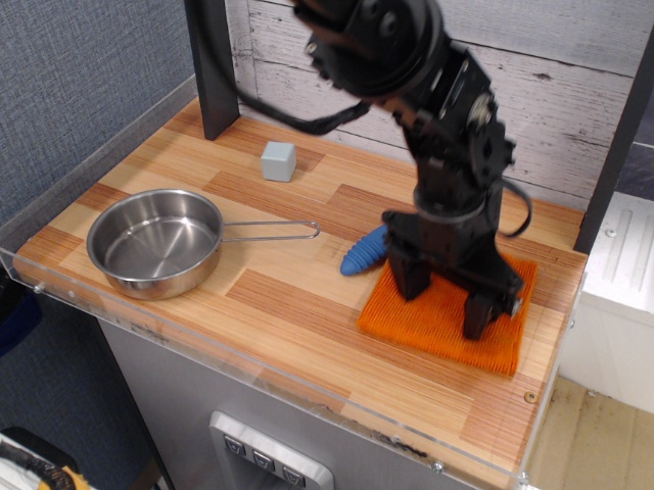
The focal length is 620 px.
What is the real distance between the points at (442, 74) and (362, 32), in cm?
7.1
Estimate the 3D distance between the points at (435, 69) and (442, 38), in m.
0.013
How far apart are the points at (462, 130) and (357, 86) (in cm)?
7.3
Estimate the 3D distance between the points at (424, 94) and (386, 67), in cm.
4.2
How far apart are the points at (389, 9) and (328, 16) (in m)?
0.024
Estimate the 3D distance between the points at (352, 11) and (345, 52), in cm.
3.2
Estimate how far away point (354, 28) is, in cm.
20.6
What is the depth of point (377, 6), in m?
0.210
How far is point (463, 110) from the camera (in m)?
0.282
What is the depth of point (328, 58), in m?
0.240
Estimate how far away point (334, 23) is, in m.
0.204
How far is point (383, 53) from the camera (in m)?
0.224
